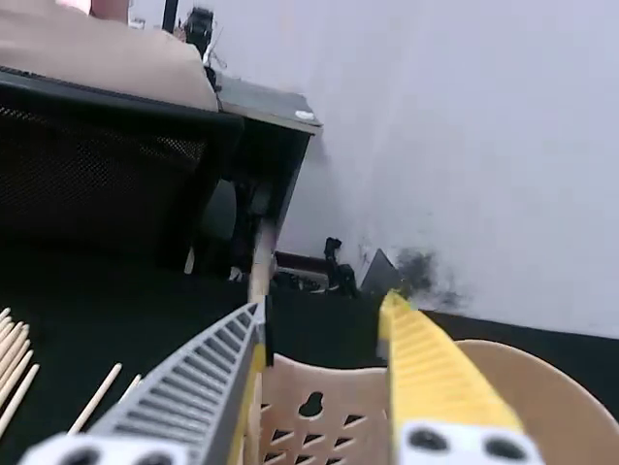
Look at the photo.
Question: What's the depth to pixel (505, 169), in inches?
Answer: Roughly 45.6 inches.

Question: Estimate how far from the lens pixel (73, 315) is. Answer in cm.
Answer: Depth: 38.6 centimetres.

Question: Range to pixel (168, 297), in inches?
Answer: 17.5 inches, roughly.

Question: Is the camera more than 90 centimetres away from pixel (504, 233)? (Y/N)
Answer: Y

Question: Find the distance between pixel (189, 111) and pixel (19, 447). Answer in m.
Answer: They're about 0.315 metres apart.

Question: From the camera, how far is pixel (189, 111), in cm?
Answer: It's roughly 44.4 centimetres from the lens.

